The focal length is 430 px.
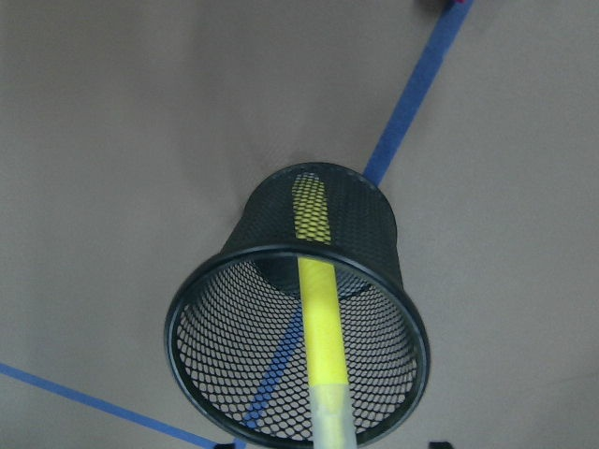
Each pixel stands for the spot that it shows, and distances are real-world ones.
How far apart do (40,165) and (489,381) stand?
284mm

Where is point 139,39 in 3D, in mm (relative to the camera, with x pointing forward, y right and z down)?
(202, -74, -87)

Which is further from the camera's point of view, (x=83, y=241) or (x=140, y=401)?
(x=140, y=401)

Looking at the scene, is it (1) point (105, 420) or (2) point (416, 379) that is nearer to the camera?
(2) point (416, 379)

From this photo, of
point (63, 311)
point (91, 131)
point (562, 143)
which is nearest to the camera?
point (562, 143)

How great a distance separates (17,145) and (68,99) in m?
0.043

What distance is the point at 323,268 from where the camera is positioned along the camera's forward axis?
0.167 meters

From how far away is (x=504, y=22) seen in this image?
0.180m

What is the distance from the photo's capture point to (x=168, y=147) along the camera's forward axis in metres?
0.222

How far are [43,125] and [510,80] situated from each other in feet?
0.750

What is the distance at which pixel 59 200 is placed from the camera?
0.243 metres

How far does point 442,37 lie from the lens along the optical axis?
0.608ft

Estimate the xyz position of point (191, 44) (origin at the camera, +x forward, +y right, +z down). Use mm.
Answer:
(199, -50, -84)

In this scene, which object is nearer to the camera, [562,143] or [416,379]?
[416,379]

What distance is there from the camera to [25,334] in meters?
0.290

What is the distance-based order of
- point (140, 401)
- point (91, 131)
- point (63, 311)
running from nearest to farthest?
1. point (91, 131)
2. point (63, 311)
3. point (140, 401)

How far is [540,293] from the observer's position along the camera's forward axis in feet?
0.755

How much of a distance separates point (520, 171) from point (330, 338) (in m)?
0.125

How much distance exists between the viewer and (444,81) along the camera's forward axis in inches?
7.58

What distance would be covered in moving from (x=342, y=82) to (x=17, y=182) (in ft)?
0.613

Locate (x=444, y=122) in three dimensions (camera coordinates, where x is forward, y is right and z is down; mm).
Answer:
(200, 66, -48)

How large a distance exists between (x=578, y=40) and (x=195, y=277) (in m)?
0.181

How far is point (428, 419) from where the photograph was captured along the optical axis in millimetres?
277
